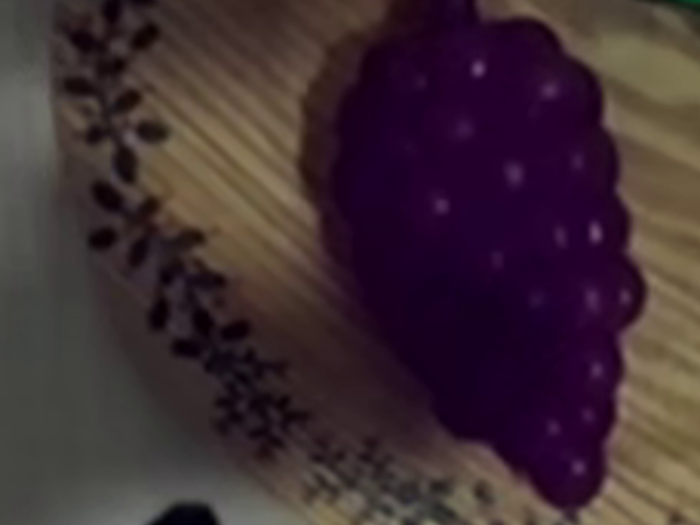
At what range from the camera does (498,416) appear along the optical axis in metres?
0.277

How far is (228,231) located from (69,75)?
57 mm

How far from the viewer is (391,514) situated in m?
0.304

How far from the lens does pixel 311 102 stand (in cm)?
30.2

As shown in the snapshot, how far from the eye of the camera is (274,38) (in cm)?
30.0

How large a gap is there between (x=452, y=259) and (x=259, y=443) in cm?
7.4

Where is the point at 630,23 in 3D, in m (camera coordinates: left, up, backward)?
(-0.073, 0.064, -0.303)

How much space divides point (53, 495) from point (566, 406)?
0.142 metres

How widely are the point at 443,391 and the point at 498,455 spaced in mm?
21

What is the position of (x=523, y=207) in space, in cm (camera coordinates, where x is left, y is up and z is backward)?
(-3.8, 1.2, -26.0)

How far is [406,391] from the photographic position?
0.995 feet

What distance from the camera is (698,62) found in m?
0.304

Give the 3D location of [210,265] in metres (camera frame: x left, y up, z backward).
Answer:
(0.035, -0.001, -0.299)

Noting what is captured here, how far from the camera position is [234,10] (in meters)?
0.296

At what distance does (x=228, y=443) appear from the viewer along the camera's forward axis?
11.84 inches

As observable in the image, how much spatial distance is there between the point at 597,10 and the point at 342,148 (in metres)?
0.081

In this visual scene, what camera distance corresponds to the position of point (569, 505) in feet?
0.934

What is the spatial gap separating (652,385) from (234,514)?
0.386ft
